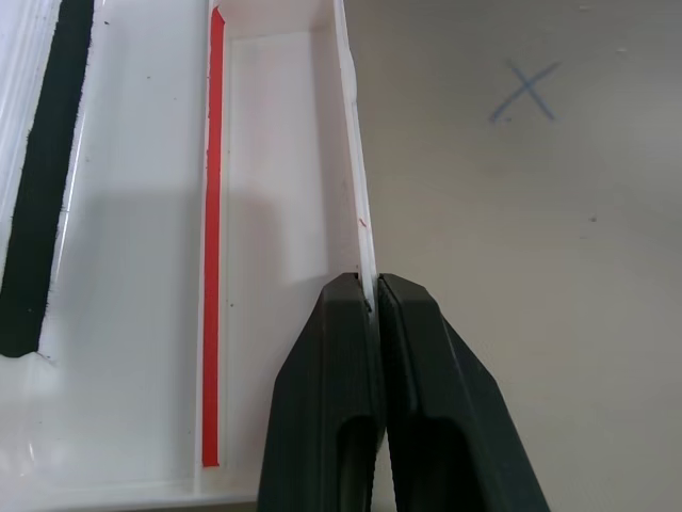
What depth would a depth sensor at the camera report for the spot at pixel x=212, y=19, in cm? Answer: Somewhere near 13.7 cm.
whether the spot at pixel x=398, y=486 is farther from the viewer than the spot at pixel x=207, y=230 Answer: No
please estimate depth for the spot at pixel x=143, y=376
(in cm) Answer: About 10.1 cm from the camera.
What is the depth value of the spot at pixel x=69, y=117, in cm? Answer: Roughly 12.6 cm from the viewpoint.
